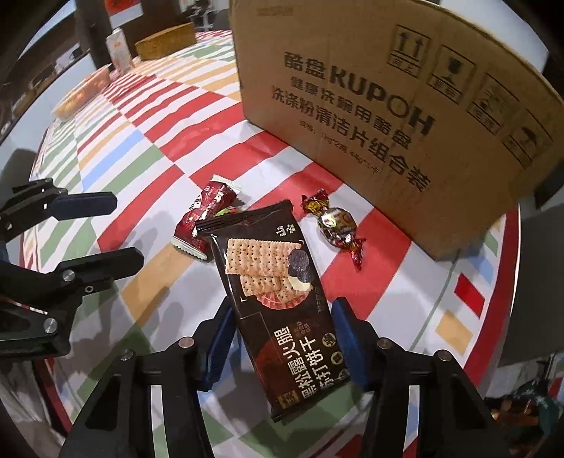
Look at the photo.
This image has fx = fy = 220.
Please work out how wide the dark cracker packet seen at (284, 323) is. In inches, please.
roughly 1.9 inches
